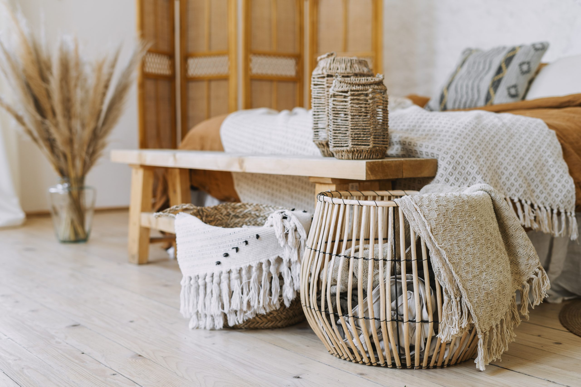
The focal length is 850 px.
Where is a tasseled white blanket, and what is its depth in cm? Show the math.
Pixel: (239, 267)
Edges: (180, 293), (306, 236)
Size in pixels = sqrt((306 - 180)**2 + (293 - 236)**2) = 138 px
Actual size ~ 40.4 cm
Distance = focal length * actual size / size in pixels = 850 * 40.4 / 138 = 248.8 cm
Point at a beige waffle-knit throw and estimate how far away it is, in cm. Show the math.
Pixel: (478, 264)
Edges: (449, 189), (506, 347)
Size in pixels = sqrt((506 - 449)**2 + (347 - 189)**2) = 168 px
Actual size ~ 42.5 cm
Distance = focal length * actual size / size in pixels = 850 * 42.5 / 168 = 215.0 cm
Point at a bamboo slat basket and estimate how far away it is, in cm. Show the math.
Pixel: (379, 274)
Edges: (321, 194), (422, 368)
Size in pixels = sqrt((422 - 321)**2 + (368 - 194)**2) = 201 px
Actual size ~ 52.6 cm
Distance = focal length * actual size / size in pixels = 850 * 52.6 / 201 = 222.4 cm
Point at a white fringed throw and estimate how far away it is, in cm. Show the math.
Pixel: (429, 137)
Edges: (223, 140), (566, 169)
Size in pixels = sqrt((566 - 223)**2 + (169 - 140)**2) = 344 px
Actual size ~ 110.2 cm
Distance = focal length * actual size / size in pixels = 850 * 110.2 / 344 = 272.3 cm
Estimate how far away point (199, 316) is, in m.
2.576
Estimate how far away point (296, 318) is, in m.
2.613
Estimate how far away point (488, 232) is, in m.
2.183
